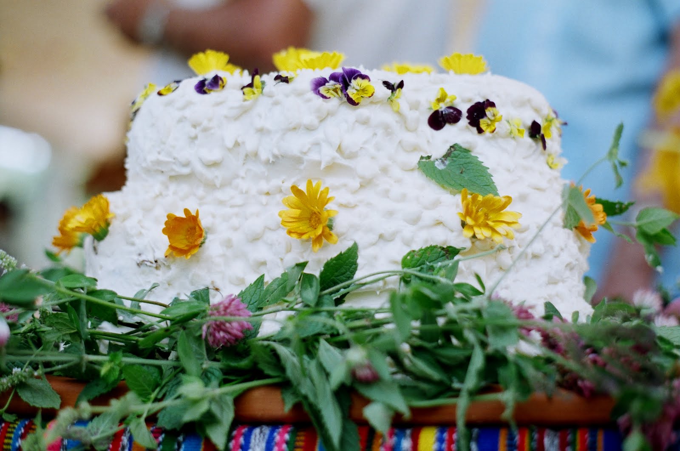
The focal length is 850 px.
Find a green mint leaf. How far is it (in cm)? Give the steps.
Position in the image: (459, 171)
Endpoints: (420, 158), (495, 184)
Size in pixels = √((495 - 420)² + (184 - 158)²) = 79 px
Actual size ≈ 4.9 cm
Depth = focal length · actual size / size in pixels = 850 · 4.9 / 79 = 52.7 cm
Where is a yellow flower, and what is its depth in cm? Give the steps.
Position in the image: (309, 215)
Endpoints: (294, 185), (318, 250)
Size in pixels = √((318 - 294)² + (250 - 185)²) = 69 px
Actual size ≈ 4.1 cm
Depth = focal length · actual size / size in pixels = 850 · 4.1 / 69 = 50.5 cm
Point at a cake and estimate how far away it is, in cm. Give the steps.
Position in the image: (345, 175)
Endpoints: (111, 192), (563, 182)
Size in pixels = √((563 - 111)² + (192 - 182)²) = 452 px
Actual size ≈ 28.8 cm
Depth = focal length · actual size / size in pixels = 850 · 28.8 / 452 = 54.2 cm
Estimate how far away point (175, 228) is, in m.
0.541
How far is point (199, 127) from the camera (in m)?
0.561
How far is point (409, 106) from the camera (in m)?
0.538
